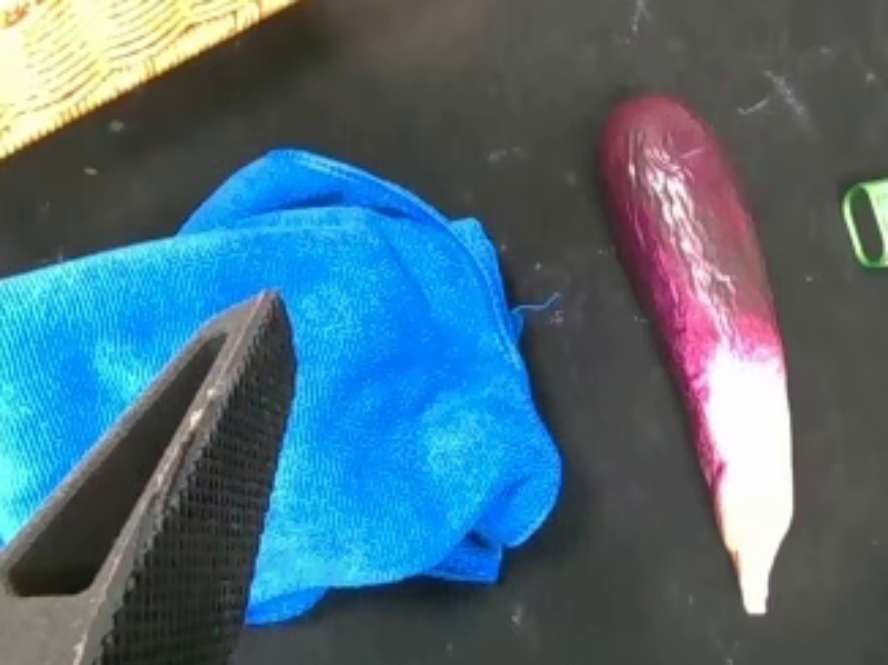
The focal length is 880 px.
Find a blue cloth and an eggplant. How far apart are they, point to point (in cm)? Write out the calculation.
Blue cloth: pixel (415, 483), depth ≈ 23.4 cm
Eggplant: pixel (676, 205), depth ≈ 28.2 cm
Difference across the image ≈ 11.1 cm
Depth difference = 28.2 - 23.4 = 4.8 cm
Total distance = sqrt(difference across the image^2 + depth difference^2) = sqrt(11.1^2 + 4.8^2) = 12.1 cm
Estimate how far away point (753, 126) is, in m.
0.335
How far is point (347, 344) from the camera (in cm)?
24.4
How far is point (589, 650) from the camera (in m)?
0.276
